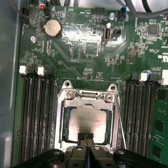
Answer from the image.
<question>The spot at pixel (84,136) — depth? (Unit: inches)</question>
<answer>Looks like 6 inches.</answer>
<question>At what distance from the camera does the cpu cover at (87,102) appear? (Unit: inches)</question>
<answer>6 inches or so.</answer>
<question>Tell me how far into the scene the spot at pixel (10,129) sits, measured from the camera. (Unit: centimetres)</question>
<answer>Approximately 16 centimetres.</answer>
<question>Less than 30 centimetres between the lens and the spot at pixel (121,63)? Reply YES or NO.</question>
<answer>YES.</answer>
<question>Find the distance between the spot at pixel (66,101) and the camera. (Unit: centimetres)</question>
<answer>Roughly 16 centimetres.</answer>
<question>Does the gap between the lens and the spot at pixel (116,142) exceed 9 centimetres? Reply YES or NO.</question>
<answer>YES.</answer>
